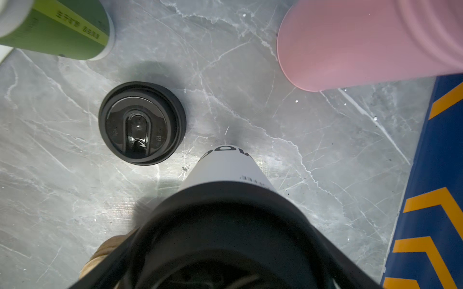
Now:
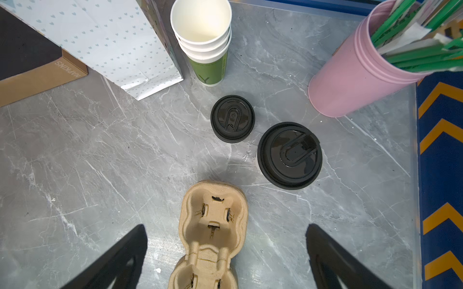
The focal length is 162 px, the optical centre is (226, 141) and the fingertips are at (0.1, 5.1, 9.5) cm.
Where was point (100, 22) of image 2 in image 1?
out of view
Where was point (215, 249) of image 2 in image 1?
out of view
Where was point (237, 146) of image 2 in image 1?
[167, 161]
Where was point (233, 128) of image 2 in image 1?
[143, 149]
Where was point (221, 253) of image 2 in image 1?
out of view
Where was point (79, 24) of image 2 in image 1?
out of view
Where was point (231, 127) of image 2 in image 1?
[139, 146]
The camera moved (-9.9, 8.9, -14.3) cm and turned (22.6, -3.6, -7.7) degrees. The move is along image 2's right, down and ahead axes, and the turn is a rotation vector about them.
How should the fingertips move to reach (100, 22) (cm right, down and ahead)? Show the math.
Match in image 1: out of view, so can't triangulate
Depth ≈ 18.3 cm
Right of the camera ≈ -14.3 cm
Down from the camera ≈ -12.5 cm
Offset = (right, down, depth) − fingertips = (-14.3, -12.5, 18.3) − (0.1, 5.1, 9.5) = (-14.4, -17.6, 8.8) cm
If I closed now, would that point be between the fingertips? no
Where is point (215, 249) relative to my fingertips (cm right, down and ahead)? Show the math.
Match in image 1: out of view, so can't triangulate
Depth ≈ 24.8 cm
Right of the camera ≈ -1.7 cm
Down from the camera ≈ 15.5 cm
Offset = (right, down, depth) − fingertips = (-1.7, 15.5, 24.8) − (0.1, 5.1, 9.5) = (-1.8, 10.4, 15.3) cm
If I closed now, would that point be between the fingertips? no
